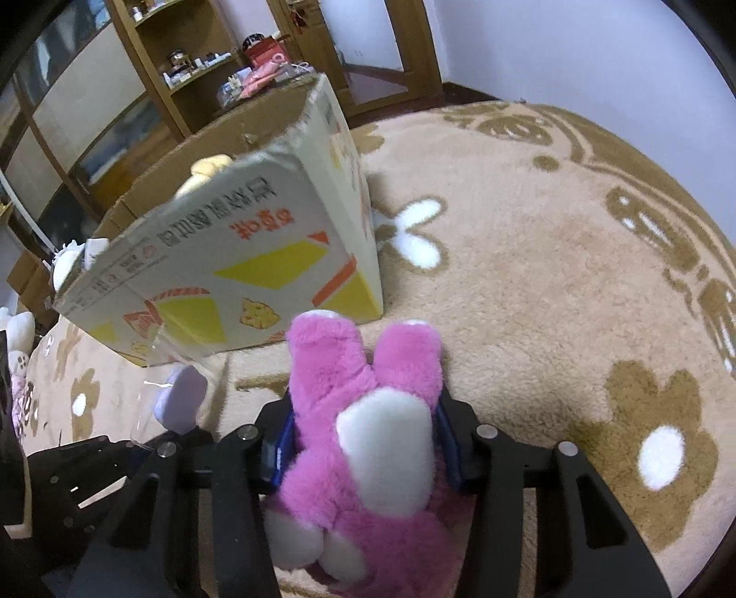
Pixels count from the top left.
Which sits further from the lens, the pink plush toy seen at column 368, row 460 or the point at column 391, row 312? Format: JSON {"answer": "point at column 391, row 312"}
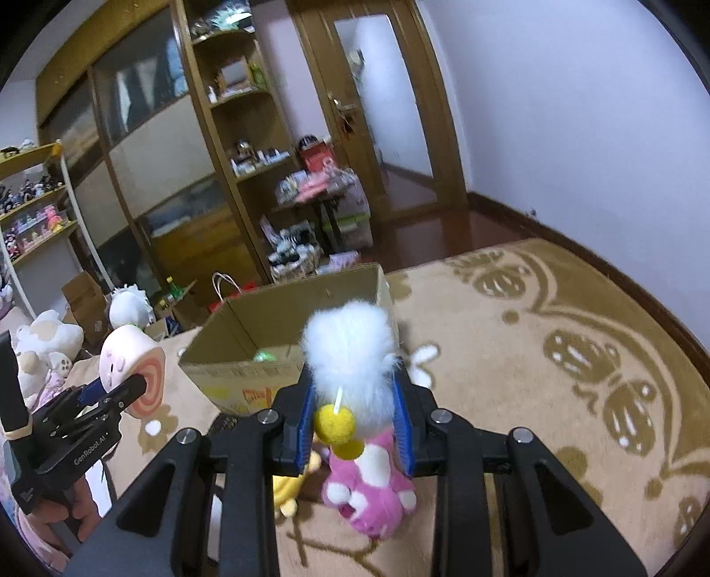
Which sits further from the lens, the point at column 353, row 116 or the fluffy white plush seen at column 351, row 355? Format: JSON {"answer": "point at column 353, row 116"}
